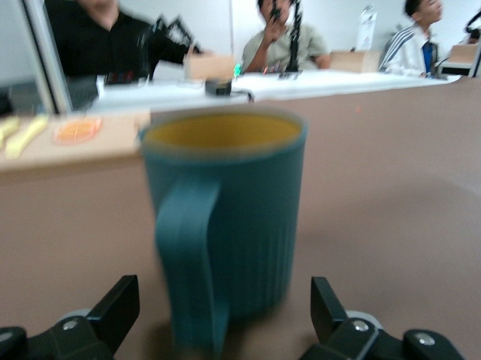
[request] Tell me how the hand must move, in its own frame, to be at the cup seen at (225,224). Round it. Use a full sentence.
[reply] My fingers reach the cup seen at (225,224) once I move 0 centimeters to the right, 5 centimeters up and 4 centimeters back.
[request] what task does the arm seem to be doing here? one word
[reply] Grasping
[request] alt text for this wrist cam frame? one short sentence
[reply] A teal mug with a yellow interior stands on a brown table between two black gripper jaws, with people seated behind.
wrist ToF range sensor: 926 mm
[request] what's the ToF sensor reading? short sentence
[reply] The wrist ToF range sensor reads 926 mm.
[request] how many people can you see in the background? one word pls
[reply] Three
